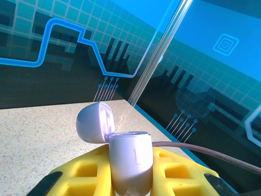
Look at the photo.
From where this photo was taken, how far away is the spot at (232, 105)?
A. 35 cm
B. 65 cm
B

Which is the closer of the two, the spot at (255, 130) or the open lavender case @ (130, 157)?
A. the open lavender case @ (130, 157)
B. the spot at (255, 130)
A

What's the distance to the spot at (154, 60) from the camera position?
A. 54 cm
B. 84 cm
B

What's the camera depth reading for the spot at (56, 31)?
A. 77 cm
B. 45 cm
B

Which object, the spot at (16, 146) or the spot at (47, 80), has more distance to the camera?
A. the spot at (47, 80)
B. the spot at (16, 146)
A

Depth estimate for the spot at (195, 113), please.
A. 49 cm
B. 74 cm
B

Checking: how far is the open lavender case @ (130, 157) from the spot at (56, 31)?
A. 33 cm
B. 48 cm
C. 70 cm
B

